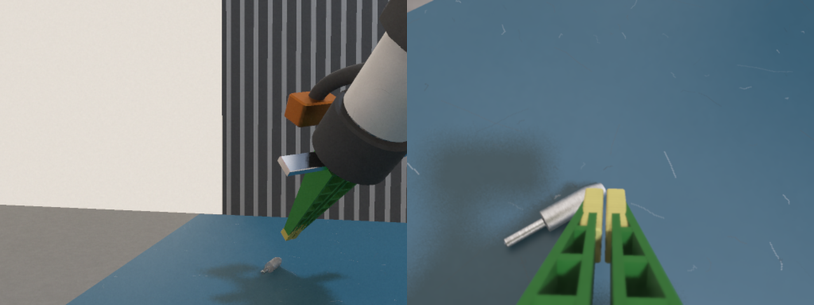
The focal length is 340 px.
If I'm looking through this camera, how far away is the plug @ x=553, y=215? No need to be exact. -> I'd estimate 14 centimeters.
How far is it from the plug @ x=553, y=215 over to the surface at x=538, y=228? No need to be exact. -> Looks like 1 centimeter.
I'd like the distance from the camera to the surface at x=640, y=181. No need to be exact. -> About 16 centimeters.
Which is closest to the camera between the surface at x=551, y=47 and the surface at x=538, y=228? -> Closer: the surface at x=538, y=228
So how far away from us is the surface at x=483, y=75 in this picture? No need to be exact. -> Roughly 18 centimeters.
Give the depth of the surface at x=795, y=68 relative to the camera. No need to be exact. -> 21 centimeters from the camera.
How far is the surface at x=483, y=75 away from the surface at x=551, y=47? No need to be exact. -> It comes to 4 centimeters.
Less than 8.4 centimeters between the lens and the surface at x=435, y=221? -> no
